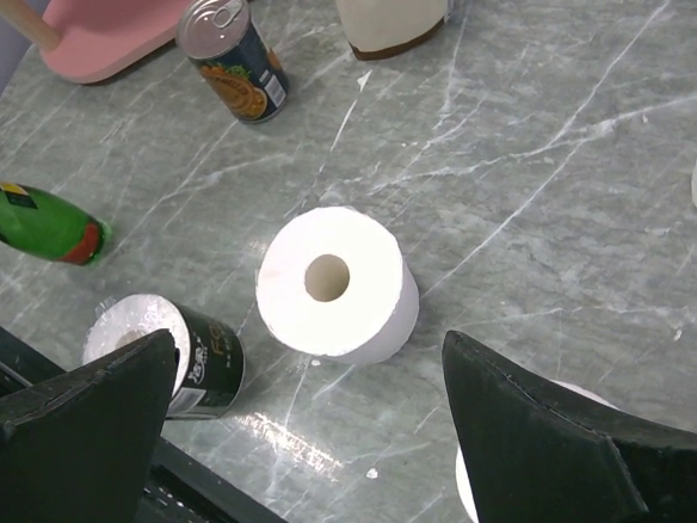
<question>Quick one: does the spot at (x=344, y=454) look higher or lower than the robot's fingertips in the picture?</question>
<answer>lower</answer>
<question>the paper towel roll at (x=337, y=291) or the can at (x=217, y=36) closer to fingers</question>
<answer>the paper towel roll</answer>
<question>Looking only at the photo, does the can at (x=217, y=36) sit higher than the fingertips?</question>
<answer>yes</answer>
